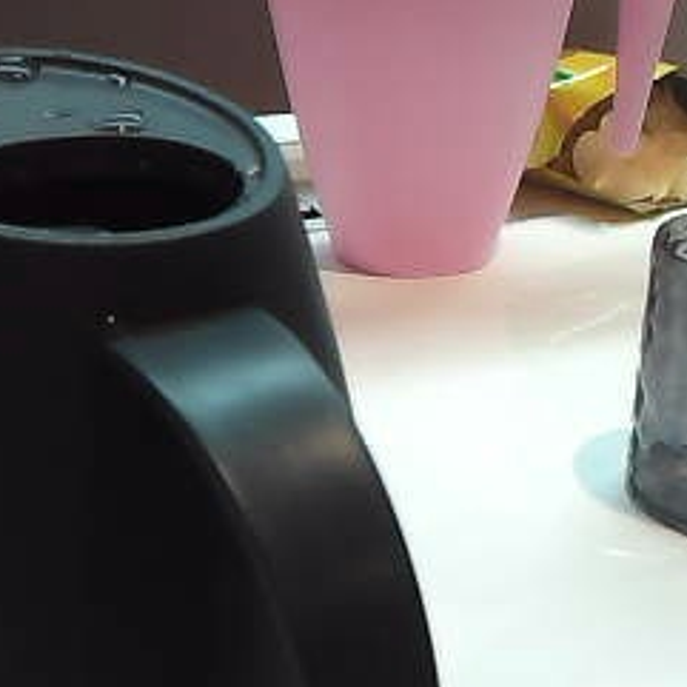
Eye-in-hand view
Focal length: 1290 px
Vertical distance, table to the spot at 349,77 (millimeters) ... 98
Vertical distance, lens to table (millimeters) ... 240
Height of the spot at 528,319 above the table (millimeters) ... 0
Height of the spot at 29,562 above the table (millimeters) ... 115
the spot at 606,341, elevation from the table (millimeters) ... 0
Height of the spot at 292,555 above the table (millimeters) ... 133
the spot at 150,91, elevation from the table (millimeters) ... 171
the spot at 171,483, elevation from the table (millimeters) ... 128
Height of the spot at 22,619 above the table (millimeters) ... 105
